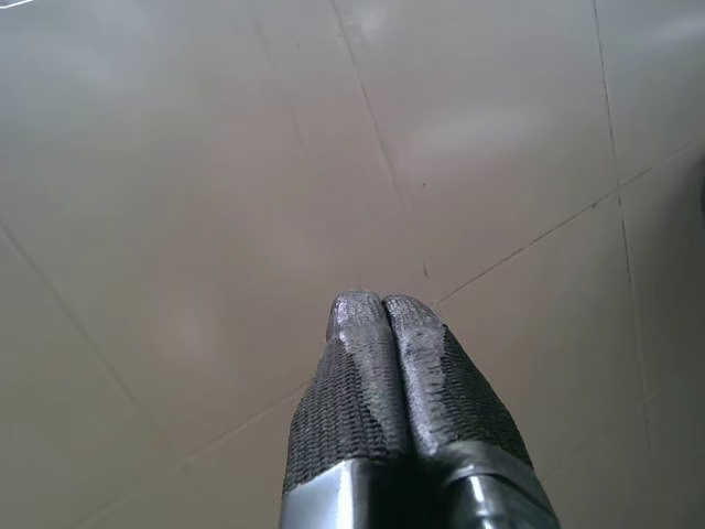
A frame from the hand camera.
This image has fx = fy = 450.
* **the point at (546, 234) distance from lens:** 0.35 meters
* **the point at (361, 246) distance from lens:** 0.28 meters
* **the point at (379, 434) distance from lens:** 0.06 meters
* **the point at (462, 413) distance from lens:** 0.06 meters
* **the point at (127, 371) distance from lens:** 0.24 meters
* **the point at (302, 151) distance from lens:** 0.24 meters
